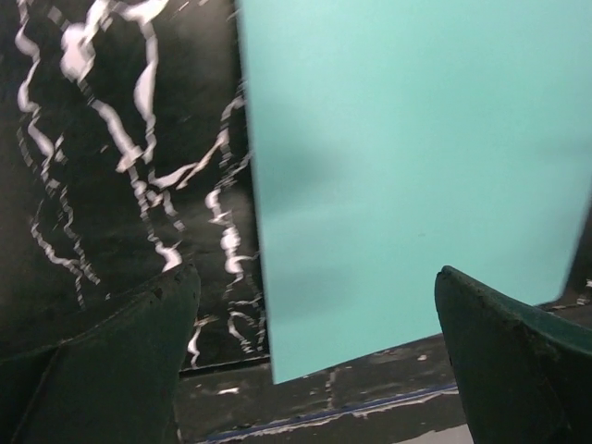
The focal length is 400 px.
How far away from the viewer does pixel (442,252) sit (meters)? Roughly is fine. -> about 0.26 meters
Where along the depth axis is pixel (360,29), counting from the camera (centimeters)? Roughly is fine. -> about 19 centimeters
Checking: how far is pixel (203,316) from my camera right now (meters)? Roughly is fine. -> about 0.24 meters
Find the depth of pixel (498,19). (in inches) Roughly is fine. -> about 8 inches
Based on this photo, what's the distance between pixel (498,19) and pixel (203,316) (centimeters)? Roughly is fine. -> about 23 centimeters
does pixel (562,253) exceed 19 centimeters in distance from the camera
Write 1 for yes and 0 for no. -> 1
